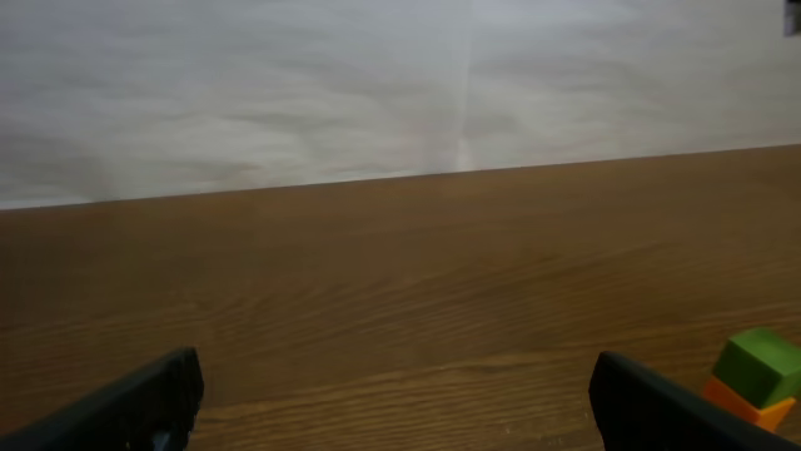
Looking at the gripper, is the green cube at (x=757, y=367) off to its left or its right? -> right
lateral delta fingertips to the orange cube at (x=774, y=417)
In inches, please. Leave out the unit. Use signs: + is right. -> +8.0
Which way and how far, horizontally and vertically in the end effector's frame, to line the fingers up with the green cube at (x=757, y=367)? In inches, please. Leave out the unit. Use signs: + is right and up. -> +7.4, -3.4
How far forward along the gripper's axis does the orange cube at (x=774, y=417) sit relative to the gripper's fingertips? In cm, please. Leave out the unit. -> 9.3
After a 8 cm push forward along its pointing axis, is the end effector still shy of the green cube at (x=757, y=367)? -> yes
